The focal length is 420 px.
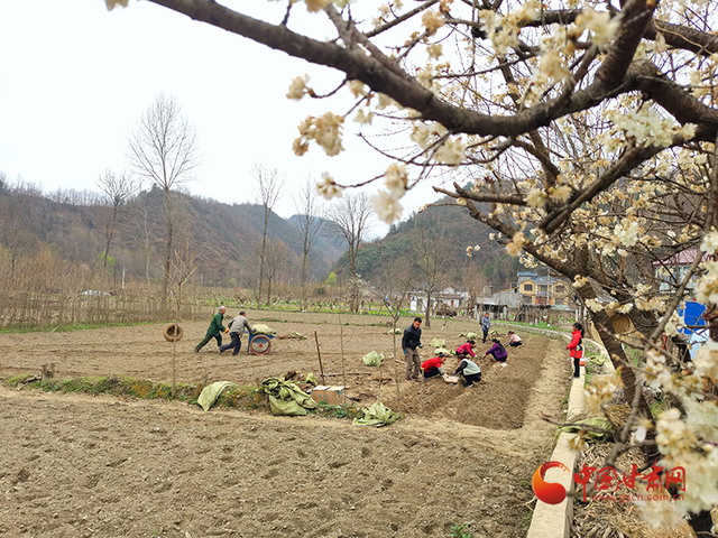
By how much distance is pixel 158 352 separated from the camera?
11.2m

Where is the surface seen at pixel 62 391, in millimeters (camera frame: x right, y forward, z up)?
(-4808, 6879, -1991)

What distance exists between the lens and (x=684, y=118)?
1777 millimetres

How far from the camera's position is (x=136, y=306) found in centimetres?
1920

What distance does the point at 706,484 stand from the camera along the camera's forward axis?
3.41ft

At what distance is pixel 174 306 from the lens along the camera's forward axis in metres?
21.1

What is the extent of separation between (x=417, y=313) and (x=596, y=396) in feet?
127

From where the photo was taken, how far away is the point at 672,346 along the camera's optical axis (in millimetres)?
4270

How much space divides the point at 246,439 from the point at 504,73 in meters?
4.51

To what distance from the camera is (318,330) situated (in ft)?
64.3

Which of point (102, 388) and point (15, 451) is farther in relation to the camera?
point (102, 388)

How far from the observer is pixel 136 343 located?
1280cm

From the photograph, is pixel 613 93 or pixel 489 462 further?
pixel 489 462

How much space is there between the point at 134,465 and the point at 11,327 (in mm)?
13627

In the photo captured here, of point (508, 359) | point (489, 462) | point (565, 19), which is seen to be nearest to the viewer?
point (565, 19)

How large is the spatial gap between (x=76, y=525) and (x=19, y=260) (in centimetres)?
2010

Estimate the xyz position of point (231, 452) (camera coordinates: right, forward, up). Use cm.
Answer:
(-138, 461, -199)

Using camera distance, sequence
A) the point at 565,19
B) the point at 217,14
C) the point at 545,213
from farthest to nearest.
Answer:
the point at 565,19 > the point at 545,213 > the point at 217,14

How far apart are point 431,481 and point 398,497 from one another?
1.39 ft

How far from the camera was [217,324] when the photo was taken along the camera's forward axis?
11.0m

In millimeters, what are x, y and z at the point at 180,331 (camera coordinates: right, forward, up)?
(-5091, 12078, -1772)

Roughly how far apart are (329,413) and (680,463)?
541 cm

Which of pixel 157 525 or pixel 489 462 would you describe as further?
pixel 489 462
